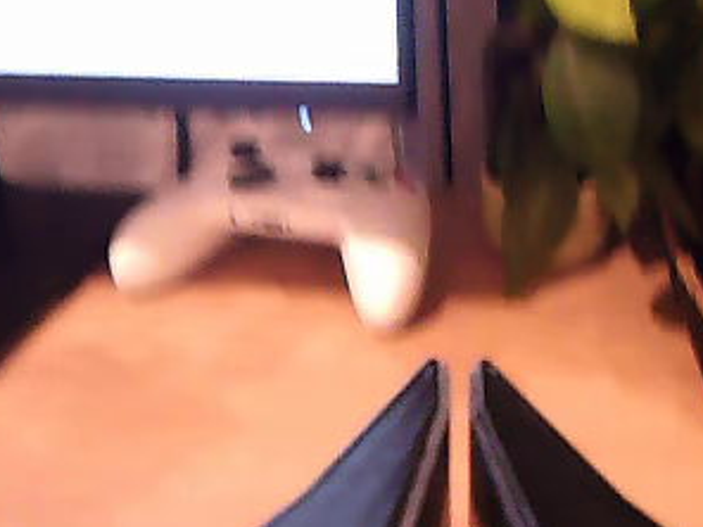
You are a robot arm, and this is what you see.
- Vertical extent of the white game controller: 5 centimeters
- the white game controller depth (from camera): 49 centimeters
